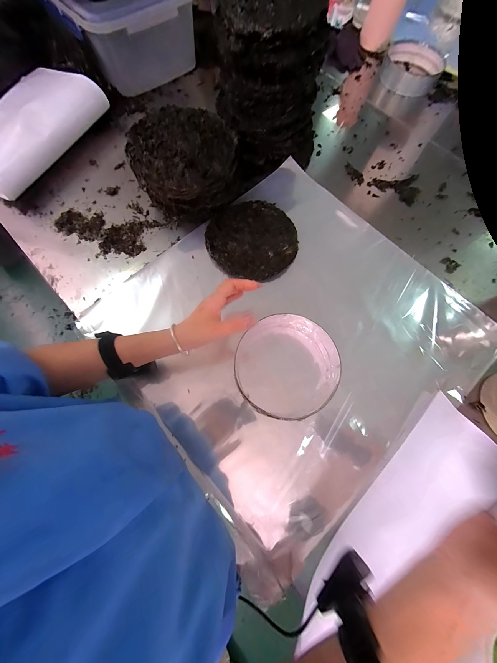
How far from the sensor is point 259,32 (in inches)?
15.11

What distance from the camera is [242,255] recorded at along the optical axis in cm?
48.5

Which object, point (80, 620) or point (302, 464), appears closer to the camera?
point (80, 620)

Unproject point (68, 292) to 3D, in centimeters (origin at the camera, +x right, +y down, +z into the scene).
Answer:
(-36.3, -8.0, 47.6)

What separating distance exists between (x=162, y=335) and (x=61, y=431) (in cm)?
16.1

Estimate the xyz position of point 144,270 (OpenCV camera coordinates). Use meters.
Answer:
(-0.210, -0.126, 0.475)

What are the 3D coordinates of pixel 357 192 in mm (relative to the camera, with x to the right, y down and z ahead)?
(269, -345, 567)

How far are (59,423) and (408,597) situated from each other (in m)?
0.38

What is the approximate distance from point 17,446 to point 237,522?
321 mm

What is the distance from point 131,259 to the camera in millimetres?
496

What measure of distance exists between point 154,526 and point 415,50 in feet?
4.14

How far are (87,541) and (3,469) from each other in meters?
0.08

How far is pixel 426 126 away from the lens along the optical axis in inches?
25.44

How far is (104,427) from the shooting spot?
0.25 meters

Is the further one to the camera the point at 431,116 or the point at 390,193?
the point at 431,116

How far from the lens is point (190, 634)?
0.619 feet

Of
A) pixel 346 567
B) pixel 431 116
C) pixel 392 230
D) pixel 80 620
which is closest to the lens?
pixel 80 620

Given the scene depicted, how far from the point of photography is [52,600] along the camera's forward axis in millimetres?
139

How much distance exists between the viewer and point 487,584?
0.639 ft

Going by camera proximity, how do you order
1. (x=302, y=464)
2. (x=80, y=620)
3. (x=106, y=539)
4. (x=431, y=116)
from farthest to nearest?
(x=431, y=116)
(x=302, y=464)
(x=106, y=539)
(x=80, y=620)

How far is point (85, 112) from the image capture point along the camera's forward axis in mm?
560

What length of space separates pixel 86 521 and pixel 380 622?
0.937ft

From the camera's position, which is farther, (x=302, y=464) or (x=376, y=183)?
(x=376, y=183)
